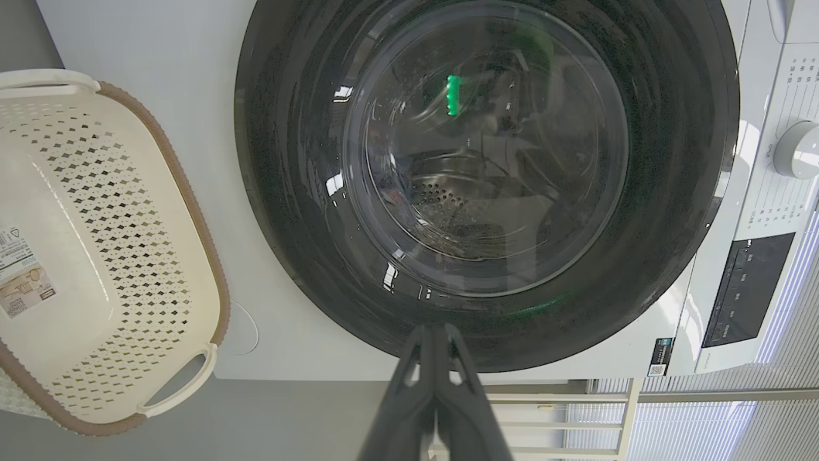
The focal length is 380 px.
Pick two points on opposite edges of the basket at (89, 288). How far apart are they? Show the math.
True size ~ 28.3 cm
Edge pixels: (89, 77), (89, 434)
Size in pixels = 434 - 77 = 357 px
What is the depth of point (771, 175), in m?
0.353
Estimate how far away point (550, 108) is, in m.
0.365
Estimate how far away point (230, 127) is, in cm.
37.5
